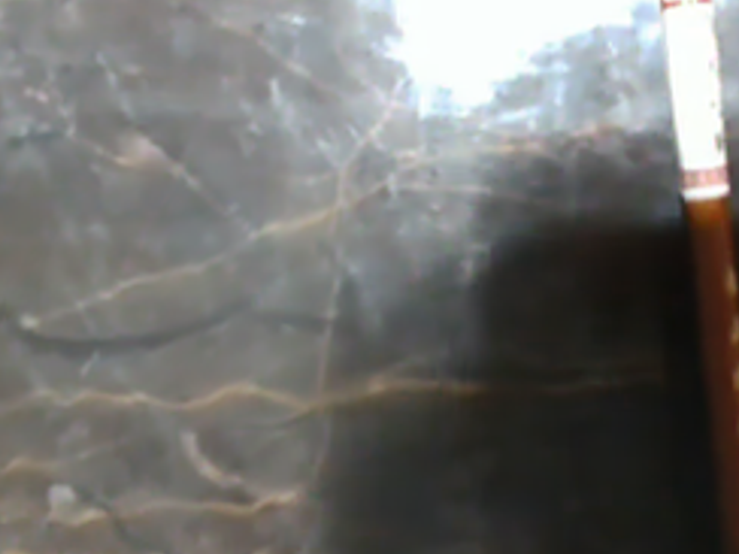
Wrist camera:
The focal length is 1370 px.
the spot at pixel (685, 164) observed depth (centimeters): 21.9
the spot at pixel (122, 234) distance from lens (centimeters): 23.2
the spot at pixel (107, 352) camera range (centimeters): 23.5
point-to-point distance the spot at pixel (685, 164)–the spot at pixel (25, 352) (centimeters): 11.3
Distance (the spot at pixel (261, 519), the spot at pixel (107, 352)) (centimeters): 3.8
